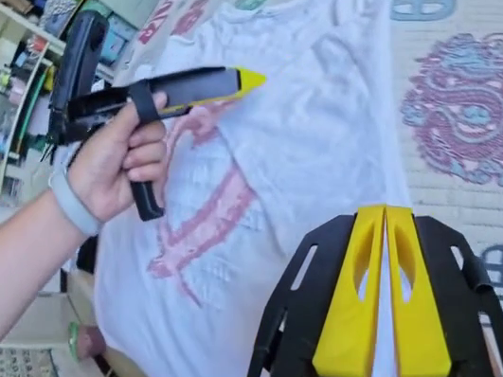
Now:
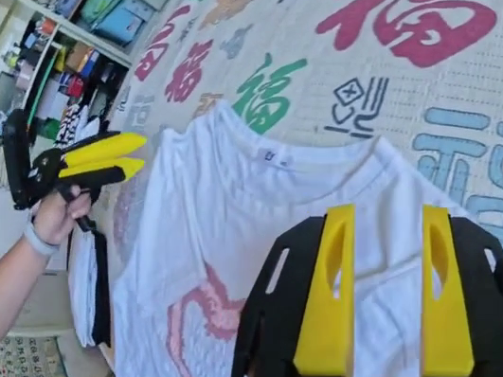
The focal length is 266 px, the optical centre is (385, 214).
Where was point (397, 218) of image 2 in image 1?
[345, 11]
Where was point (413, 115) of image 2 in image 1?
out of view
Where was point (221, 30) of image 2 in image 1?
out of view
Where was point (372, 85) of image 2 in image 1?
out of view
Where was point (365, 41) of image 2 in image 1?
out of view
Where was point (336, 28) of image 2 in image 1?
out of view
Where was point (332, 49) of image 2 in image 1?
out of view
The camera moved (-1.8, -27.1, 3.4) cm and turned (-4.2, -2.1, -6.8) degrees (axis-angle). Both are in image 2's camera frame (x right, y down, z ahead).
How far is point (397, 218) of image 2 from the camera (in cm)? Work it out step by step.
Match in image 1: (345, 11)
Lens distortion: too large to triangulate
Depth ~ 21.6 cm
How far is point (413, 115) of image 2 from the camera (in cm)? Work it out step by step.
Match in image 1: out of view, so can't triangulate
Depth ~ 22.4 cm
